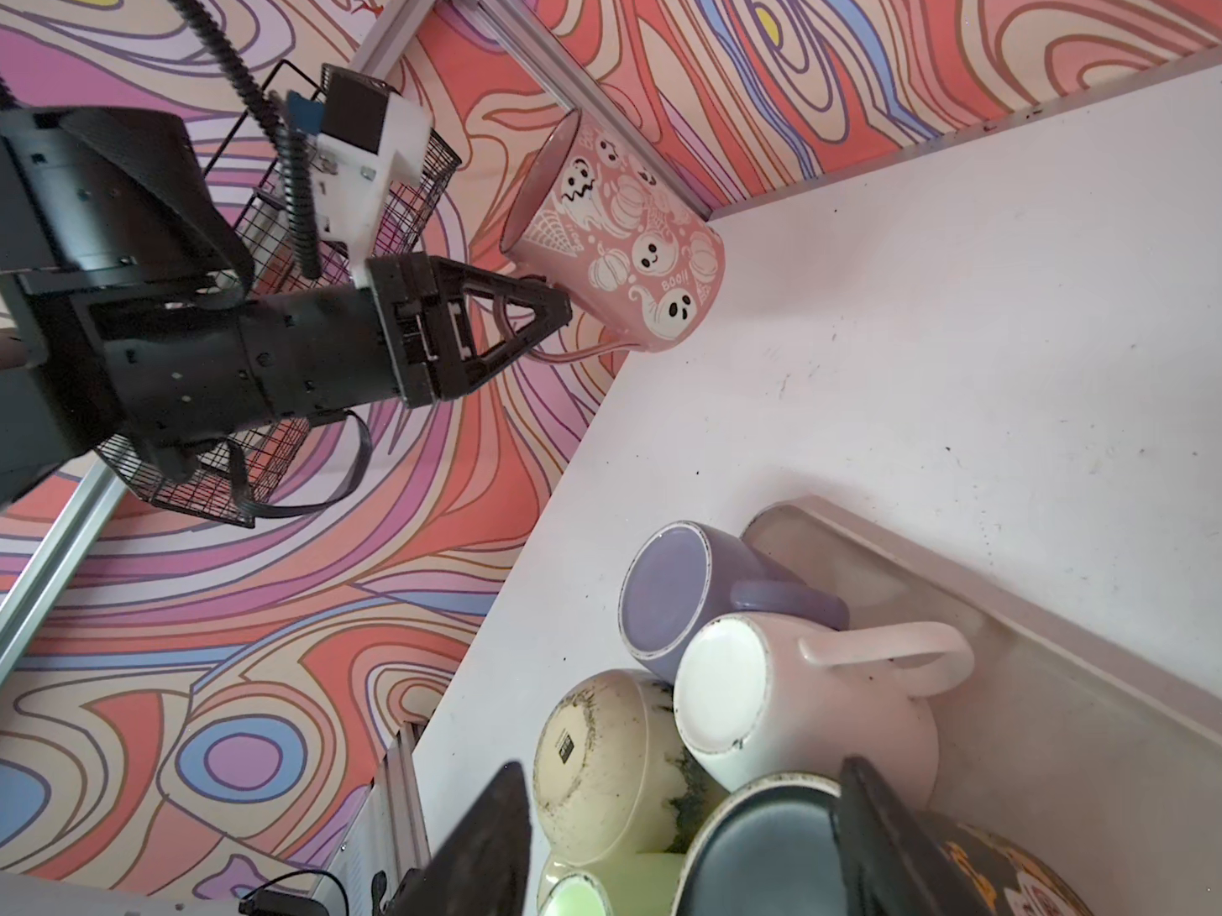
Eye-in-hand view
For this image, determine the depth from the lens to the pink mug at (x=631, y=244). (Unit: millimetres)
About 318 mm

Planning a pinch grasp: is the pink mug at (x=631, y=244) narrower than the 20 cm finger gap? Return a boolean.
True

